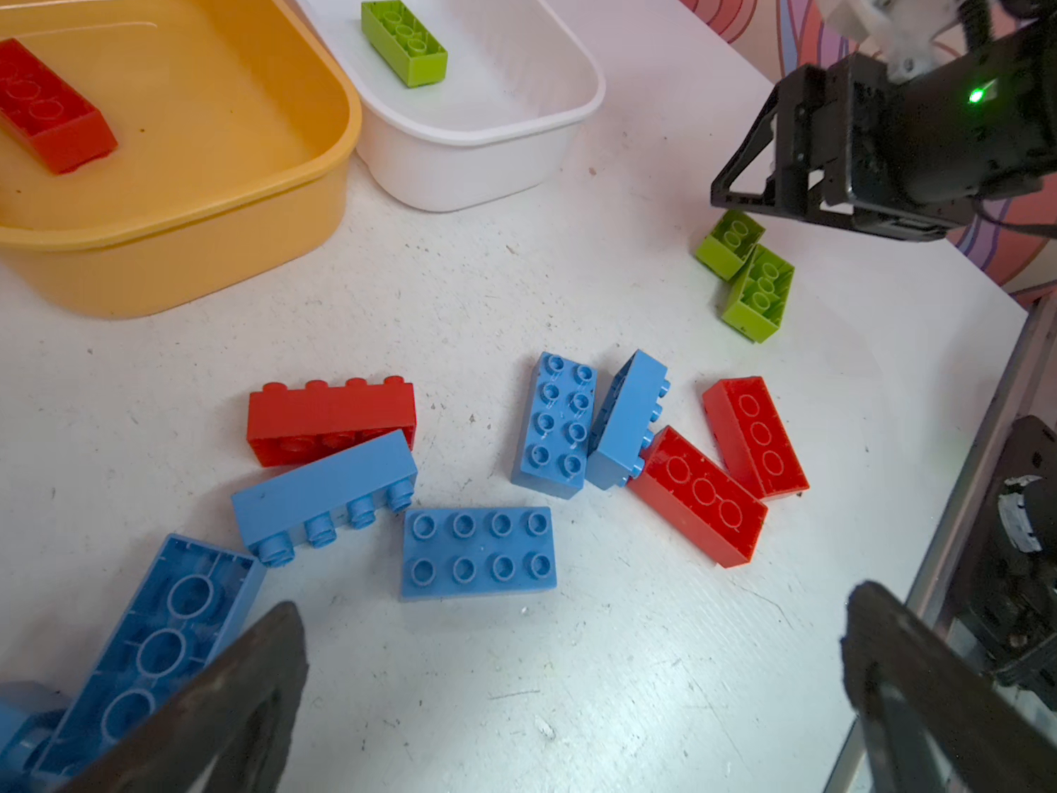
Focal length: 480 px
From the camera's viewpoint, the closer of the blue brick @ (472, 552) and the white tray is the blue brick.
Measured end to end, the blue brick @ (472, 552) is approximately 6.2 cm.
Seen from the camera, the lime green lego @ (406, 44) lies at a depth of 33.7 cm.
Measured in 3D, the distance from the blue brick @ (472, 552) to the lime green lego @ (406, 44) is 32.2 cm.
